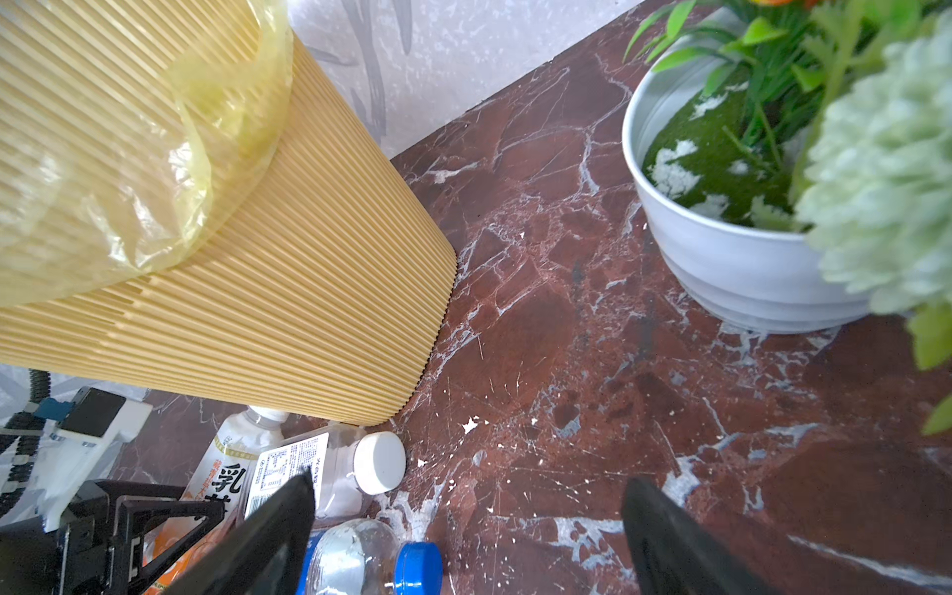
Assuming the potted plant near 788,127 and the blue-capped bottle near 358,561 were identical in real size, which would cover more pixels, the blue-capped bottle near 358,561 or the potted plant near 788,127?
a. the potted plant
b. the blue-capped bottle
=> a. the potted plant
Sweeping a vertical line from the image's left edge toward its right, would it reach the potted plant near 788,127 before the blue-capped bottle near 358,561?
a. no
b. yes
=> a. no
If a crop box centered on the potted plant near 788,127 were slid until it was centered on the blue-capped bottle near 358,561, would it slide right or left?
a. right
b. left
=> b. left
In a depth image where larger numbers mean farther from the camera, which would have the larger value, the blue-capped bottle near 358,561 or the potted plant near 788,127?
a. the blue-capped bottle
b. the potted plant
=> a. the blue-capped bottle
